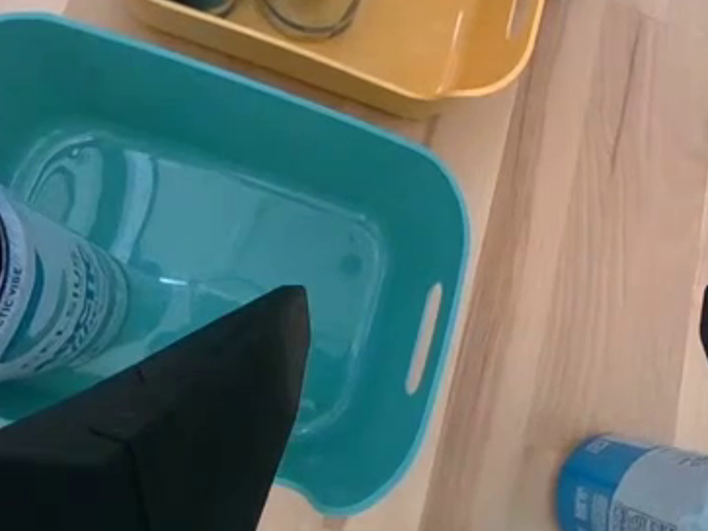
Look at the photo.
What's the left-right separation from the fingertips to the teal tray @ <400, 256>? 3.3 centimeters to the left
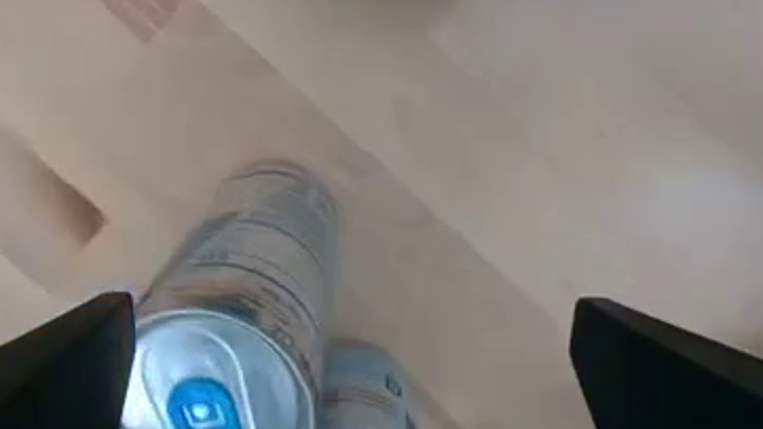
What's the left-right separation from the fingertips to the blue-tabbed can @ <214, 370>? 2.6 centimeters to the left
